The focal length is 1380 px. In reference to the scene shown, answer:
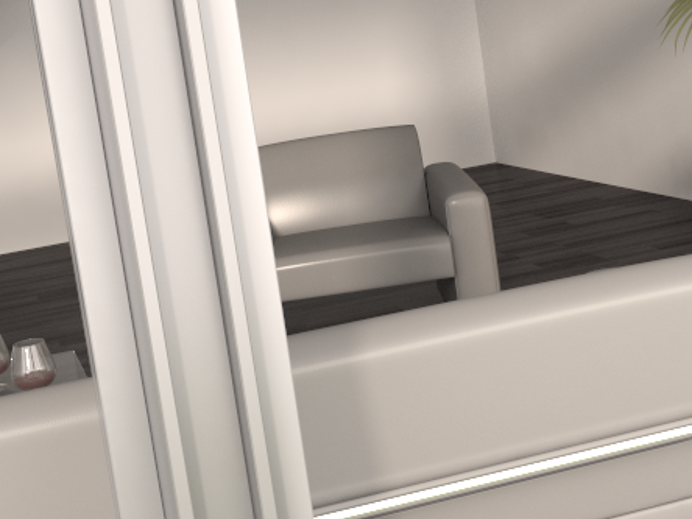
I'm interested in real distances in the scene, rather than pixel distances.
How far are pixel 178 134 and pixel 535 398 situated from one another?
39.9 inches

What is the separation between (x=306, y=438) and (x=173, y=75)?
0.85 metres

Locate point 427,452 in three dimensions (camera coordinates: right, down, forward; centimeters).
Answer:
(14, 33, 237)

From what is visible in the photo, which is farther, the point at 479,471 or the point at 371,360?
the point at 479,471

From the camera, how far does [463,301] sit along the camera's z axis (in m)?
2.36

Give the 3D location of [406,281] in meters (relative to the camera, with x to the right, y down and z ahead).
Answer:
(0.20, 0.07, 4.62)

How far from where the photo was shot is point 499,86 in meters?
8.75

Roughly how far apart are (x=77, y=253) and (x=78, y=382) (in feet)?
1.79

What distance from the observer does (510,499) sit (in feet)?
8.13

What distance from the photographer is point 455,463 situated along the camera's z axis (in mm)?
2402

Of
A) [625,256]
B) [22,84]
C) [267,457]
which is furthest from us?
[22,84]

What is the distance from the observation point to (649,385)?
2.47 metres

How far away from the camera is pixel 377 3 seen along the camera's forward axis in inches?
341

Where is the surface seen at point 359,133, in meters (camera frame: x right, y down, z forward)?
(0.05, -0.49, 5.31)

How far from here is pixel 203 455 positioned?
5.52ft

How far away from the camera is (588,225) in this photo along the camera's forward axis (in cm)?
656

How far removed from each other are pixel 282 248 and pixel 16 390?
53.2 inches

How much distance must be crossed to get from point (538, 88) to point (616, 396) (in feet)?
19.4

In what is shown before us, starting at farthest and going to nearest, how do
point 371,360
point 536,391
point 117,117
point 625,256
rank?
1. point 625,256
2. point 536,391
3. point 371,360
4. point 117,117

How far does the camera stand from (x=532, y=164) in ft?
27.9

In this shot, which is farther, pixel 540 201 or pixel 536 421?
pixel 540 201

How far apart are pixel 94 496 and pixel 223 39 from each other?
2.91ft

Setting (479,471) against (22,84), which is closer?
(479,471)
